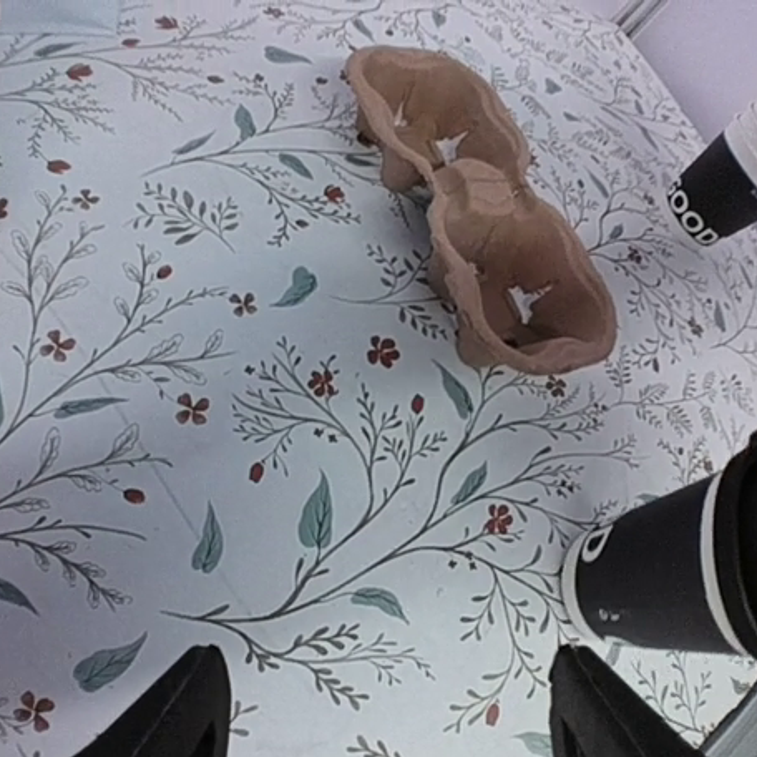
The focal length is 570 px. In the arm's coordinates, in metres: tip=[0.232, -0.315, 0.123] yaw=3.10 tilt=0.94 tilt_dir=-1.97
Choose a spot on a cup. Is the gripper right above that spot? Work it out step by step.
Cup: at (727, 565)
Where the gripper would land: (252, 645)
Error right in the image: about 0.128 m
Error up in the image: about 0.019 m
Image right, in the arm's axes = (cos(yaw), sin(yaw)) = (cos(3.10), sin(3.10)) = (-0.999, 0.042)
Image up, in the arm's axes = (-sin(yaw), cos(yaw)) = (-0.042, -0.999)
Move = error right * image right + error up * image up = 0.128 * (-0.999, 0.042) + 0.019 * (-0.042, -0.999) = (-0.129, -0.014) m
Target = tip + move = (0.232, -0.315) + (-0.129, -0.014) = (0.103, -0.329) m
Length of the move = sqrt((-0.129)^2 + (-0.014)^2) = 0.130 m
Lined up (within 0.02 m)? 0.130 >= 0.02, so no
